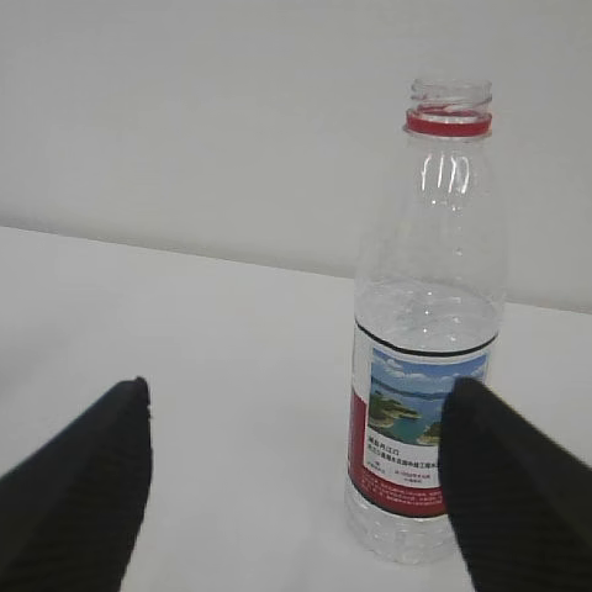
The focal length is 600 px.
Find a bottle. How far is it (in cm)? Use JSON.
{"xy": [431, 280], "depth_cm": 22.3}
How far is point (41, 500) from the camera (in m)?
0.075
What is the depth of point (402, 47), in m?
0.446
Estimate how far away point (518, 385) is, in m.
0.399
